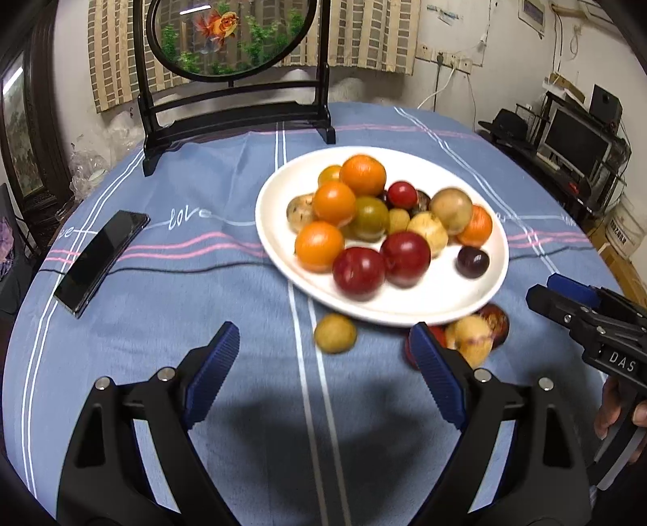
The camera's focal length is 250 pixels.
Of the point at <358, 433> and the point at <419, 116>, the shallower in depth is the point at <358, 433>.
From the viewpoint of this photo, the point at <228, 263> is 20.0 cm away.
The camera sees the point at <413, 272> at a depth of 17.7 cm.
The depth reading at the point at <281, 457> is 11.1 cm.
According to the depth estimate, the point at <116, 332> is 15.2 cm from the camera.
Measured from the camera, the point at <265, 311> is 18.3 cm away.
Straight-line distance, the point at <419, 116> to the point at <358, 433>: 64.4 cm.
